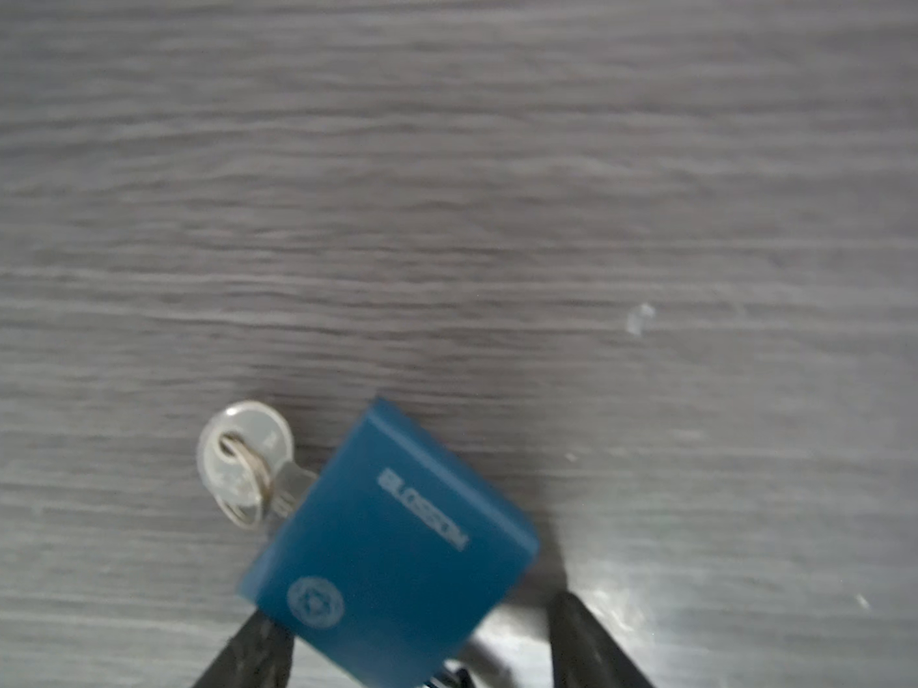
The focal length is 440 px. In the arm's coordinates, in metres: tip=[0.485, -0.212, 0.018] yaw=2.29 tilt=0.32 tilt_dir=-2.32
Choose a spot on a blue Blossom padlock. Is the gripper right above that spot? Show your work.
Blue Blossom padlock: at (384, 541)
Spot straight below the gripper: (412, 625)
Error right in the image ~ -0.005 m
Error up in the image ~ 0.025 m
Image right, in the arm's axes = (cos(yaw), sin(yaw)) = (cos(2.29), sin(2.29)) = (-0.659, 0.752)
Image up, in the arm's axes = (-sin(yaw), cos(yaw)) = (-0.752, -0.659)
Move = error right * image right + error up * image up = -0.005 * (-0.659, 0.752) + 0.025 * (-0.752, -0.659) = (-0.016, -0.020) m
New position = tip + move = (0.485, -0.212) + (-0.016, -0.020) = (0.469, -0.232) m
Length of the move = sqrt((-0.016)**2 + (-0.020)**2) = 0.026 m
Lined up (within 0.02 m)? 0.026 >= 0.02, so no
